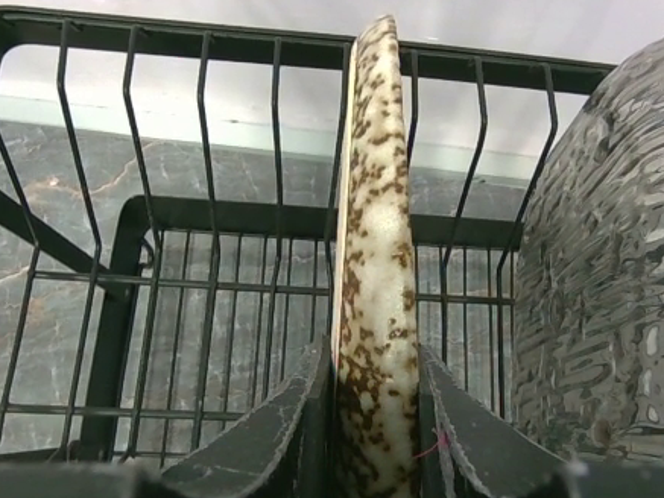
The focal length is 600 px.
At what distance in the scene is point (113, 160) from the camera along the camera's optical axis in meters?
0.464

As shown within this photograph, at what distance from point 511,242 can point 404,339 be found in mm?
308

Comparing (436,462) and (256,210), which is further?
(256,210)

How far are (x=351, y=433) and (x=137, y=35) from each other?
0.149 m

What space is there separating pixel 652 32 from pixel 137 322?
381 mm

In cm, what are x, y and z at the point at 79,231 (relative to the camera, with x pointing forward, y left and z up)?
(44.5, 18.1, 1.2)

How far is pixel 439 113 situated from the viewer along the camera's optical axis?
1.423 feet

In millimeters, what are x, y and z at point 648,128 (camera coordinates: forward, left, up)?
(120, -66, 25)

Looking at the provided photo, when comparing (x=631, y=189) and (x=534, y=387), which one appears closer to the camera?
(x=631, y=189)

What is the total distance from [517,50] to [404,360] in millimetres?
316

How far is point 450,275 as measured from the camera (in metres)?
0.434

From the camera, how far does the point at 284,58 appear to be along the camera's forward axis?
211 mm

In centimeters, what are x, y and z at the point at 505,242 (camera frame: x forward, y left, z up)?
(40.6, -12.1, 0.5)

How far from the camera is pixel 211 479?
71 mm

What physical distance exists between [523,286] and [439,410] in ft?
0.357

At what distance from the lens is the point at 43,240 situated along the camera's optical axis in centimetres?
26.2

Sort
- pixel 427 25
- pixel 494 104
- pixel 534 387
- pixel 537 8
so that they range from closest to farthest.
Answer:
pixel 534 387
pixel 537 8
pixel 427 25
pixel 494 104

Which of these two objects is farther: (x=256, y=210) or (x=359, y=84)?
(x=256, y=210)

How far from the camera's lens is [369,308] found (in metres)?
0.118

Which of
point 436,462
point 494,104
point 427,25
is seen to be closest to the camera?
point 436,462

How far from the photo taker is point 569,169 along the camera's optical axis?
6.32 inches

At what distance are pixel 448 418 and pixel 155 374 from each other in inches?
13.91

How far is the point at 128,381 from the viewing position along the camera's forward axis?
409mm
